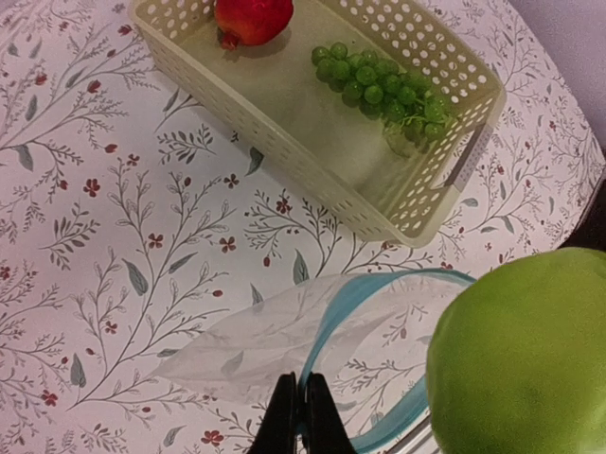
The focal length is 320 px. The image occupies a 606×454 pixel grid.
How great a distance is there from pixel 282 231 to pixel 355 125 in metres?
0.126

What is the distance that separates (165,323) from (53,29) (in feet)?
1.153

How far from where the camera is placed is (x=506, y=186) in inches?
13.42

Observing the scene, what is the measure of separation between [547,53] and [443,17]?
0.269 m

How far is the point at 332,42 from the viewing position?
0.312 metres

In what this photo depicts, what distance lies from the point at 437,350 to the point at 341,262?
207 mm

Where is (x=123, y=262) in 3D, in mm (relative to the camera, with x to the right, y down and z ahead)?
(-150, 34, 246)

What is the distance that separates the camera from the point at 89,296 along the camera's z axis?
23.5 centimetres

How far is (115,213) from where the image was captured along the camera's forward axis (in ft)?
0.817

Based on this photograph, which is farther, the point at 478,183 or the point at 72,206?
the point at 478,183

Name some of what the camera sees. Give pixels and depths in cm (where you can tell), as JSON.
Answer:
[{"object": "bench", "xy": [114, 218], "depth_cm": 24.8}, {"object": "blue zipper", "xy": [324, 326]}, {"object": "pale basket", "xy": [284, 156]}, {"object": "zip-top bag", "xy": [256, 340], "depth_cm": 26.4}, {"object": "red apple", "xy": [251, 17], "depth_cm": 23.8}]

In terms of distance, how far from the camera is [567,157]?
0.385 metres

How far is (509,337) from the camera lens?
0.197 ft

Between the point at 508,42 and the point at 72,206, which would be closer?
the point at 72,206

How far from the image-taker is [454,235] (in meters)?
0.314

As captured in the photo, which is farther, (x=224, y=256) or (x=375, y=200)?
(x=375, y=200)

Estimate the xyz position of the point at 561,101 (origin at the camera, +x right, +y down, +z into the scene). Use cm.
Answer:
(44.9, -20.9, 40.4)

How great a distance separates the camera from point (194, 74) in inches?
8.28
